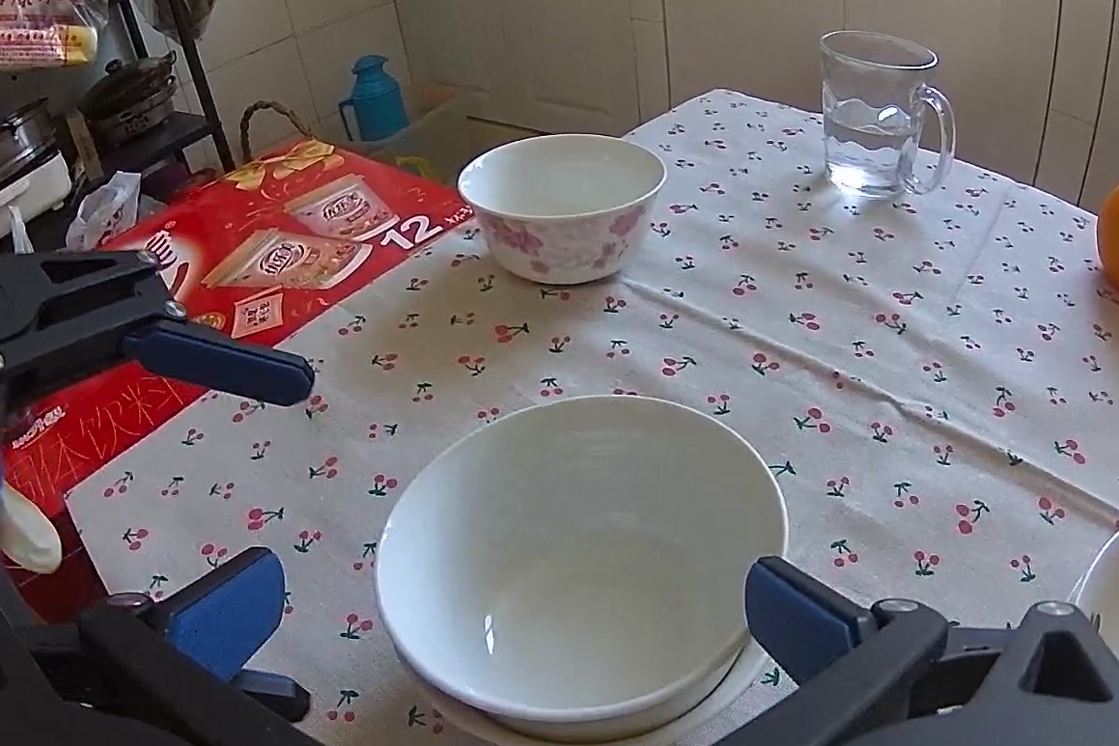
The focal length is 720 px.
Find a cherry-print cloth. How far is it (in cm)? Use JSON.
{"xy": [957, 407], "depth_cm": 28.7}
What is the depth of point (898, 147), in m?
0.398
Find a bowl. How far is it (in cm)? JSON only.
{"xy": [554, 237], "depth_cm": 34.7}
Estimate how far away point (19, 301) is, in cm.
17.1
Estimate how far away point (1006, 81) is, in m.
0.859
